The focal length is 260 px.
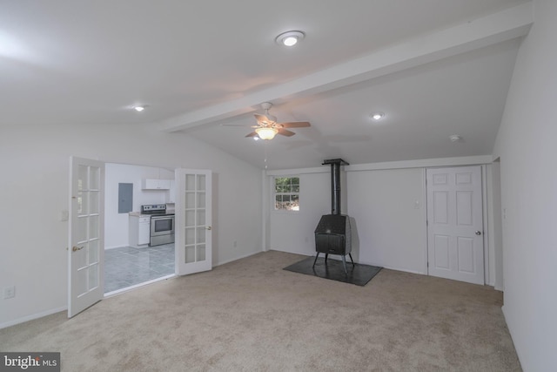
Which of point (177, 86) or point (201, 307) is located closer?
point (177, 86)

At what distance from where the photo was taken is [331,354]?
2459 millimetres

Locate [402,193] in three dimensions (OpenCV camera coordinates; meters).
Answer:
(2.38, 0.15, 5.04)

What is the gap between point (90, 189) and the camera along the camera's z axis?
3543mm

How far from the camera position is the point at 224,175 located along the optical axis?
18.5 ft

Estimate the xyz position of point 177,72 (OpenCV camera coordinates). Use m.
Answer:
(-0.88, -0.98, 2.28)

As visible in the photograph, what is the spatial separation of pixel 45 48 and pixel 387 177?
511cm

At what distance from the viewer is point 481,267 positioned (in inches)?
170

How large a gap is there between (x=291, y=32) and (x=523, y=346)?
3.11m

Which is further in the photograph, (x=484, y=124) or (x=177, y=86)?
(x=484, y=124)

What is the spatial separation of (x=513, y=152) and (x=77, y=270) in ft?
16.2

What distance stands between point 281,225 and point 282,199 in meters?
0.64

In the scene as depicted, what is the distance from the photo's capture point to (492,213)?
426cm

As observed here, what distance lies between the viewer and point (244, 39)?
183 cm

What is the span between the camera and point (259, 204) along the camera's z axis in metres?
6.68

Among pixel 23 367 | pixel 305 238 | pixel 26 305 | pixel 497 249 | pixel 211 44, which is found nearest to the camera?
pixel 211 44

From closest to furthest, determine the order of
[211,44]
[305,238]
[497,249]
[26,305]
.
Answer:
[211,44], [26,305], [497,249], [305,238]

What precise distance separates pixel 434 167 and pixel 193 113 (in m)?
4.17

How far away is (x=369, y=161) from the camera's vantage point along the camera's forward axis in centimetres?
520

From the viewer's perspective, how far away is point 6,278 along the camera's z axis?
3.03m

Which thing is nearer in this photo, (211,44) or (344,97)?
(211,44)

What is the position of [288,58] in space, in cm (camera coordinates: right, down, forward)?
(8, -107, 221)

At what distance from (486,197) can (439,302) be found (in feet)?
6.56
